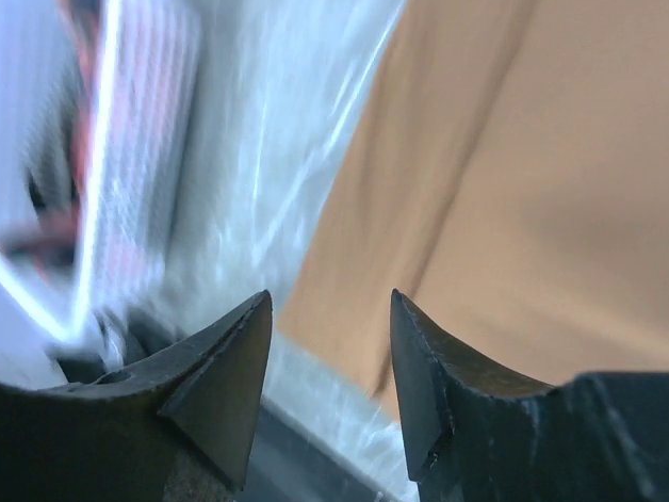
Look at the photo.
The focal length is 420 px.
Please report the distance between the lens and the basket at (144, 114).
Approx. 35.0 cm.

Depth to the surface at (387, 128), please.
Approx. 28.8 cm.

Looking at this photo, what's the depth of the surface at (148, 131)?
Approx. 36.1 cm.

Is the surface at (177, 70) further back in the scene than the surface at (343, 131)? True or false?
True.

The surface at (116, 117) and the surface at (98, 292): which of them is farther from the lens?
The surface at (98, 292).

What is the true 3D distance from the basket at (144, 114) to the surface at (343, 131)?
Approx. 17.2 cm.

